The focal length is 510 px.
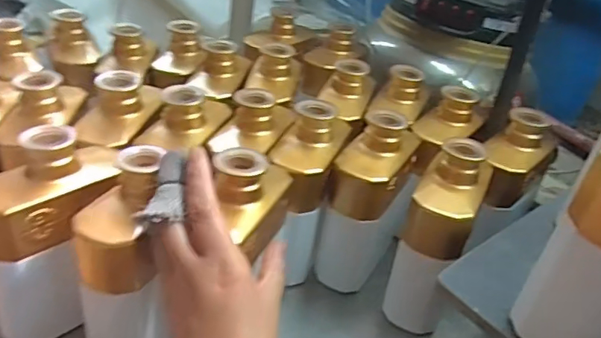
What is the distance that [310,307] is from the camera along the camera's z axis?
18.76 inches

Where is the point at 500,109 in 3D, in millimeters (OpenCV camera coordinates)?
(208, -62, 529)

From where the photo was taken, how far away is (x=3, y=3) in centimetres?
98.9

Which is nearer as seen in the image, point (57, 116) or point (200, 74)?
point (57, 116)

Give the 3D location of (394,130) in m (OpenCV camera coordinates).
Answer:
(0.084, -0.034, 0.455)

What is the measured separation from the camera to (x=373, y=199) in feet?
1.462

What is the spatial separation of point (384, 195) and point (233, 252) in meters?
0.182

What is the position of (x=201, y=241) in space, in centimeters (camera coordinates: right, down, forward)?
(-6.0, 4.4, 30.8)

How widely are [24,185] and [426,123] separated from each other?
369mm

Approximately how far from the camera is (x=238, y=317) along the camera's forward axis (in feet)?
0.990

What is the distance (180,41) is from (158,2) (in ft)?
1.428

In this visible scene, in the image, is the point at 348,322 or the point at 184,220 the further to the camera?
the point at 348,322

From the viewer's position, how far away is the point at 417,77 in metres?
0.546

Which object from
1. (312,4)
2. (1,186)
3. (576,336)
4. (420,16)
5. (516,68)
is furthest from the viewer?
(312,4)

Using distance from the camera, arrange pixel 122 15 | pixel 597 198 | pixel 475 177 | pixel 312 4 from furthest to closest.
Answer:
pixel 312 4, pixel 122 15, pixel 475 177, pixel 597 198

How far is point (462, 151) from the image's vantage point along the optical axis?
0.430 meters

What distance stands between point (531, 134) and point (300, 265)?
10.03 inches

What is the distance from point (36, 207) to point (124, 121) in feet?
0.435

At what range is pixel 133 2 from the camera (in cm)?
88.4

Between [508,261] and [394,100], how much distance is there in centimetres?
23.4

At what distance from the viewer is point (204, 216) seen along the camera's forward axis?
310 mm

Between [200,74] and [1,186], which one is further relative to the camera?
[200,74]

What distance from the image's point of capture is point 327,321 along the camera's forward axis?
0.462 m
